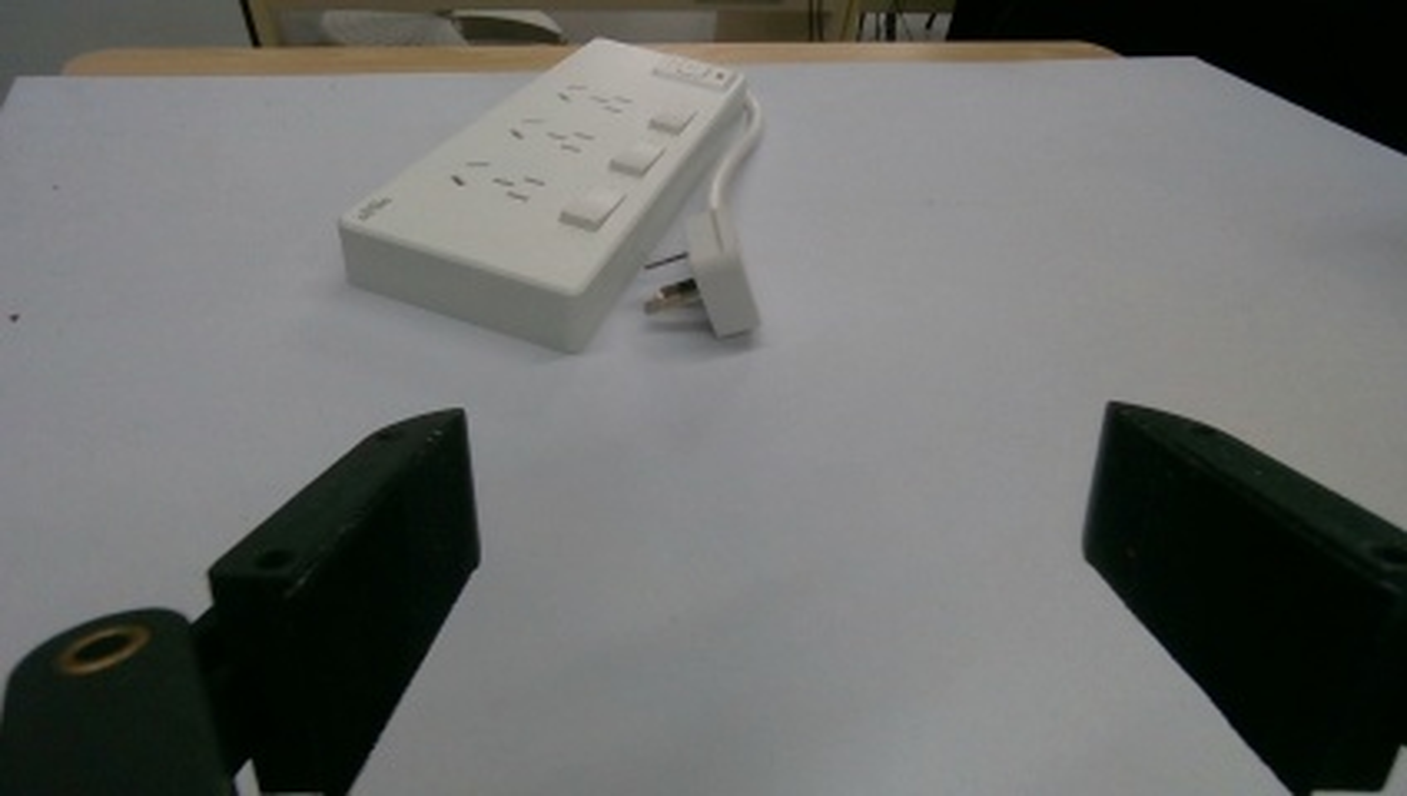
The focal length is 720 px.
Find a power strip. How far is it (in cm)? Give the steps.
Location: (549, 190)
Opposite edges: (373, 195), (728, 195)
Apparent size = 728 − 373 = 355 px
True size ≈ 13.3 cm
Depth = focal length × true size ÷ apparent size = 720 × 13.3 ÷ 355 = 27.0 cm
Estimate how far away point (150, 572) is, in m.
0.166
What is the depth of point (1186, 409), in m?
0.264
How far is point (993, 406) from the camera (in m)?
0.250
